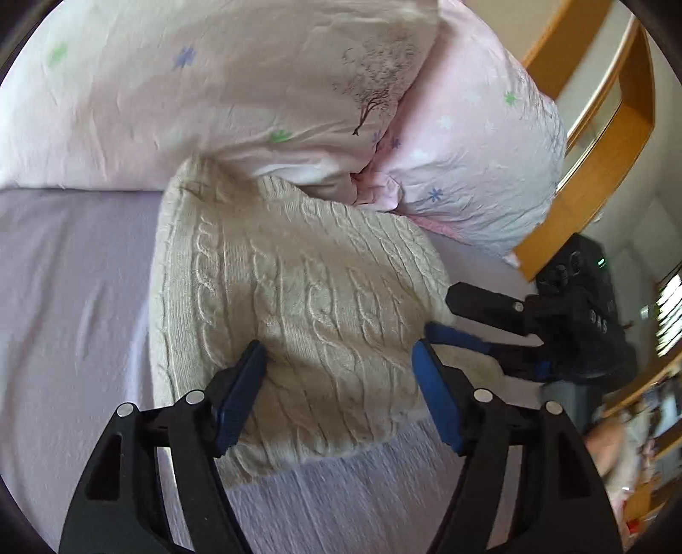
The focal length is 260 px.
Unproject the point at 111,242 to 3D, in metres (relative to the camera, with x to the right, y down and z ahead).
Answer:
(-0.167, -0.026, 0.141)

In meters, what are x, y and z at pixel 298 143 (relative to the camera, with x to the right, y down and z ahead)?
(-0.034, -0.123, 0.219)

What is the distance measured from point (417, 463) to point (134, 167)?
325 mm

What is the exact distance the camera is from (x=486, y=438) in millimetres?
52

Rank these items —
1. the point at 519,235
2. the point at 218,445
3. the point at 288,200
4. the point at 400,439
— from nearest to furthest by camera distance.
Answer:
1. the point at 218,445
2. the point at 400,439
3. the point at 288,200
4. the point at 519,235

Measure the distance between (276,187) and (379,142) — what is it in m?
0.153

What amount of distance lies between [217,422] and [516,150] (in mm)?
440

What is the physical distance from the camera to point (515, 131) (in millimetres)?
267

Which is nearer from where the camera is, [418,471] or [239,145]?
[418,471]

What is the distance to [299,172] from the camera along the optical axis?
23.5 centimetres

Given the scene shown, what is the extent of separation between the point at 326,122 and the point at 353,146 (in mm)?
48

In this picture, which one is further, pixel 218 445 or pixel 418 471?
pixel 418 471

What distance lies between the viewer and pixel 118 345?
107mm

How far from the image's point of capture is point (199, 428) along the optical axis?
59 mm

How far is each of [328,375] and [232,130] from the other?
195mm

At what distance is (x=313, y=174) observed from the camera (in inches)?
9.58

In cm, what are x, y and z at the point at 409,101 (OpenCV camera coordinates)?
(9.2, -21.7, 26.3)

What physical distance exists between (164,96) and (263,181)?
121mm

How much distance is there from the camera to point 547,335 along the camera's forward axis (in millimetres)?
107

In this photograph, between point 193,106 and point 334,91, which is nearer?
point 193,106

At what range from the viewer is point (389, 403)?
0.135 metres

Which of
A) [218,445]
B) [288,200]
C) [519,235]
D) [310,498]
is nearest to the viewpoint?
[218,445]

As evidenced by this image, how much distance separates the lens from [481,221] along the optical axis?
1.271ft
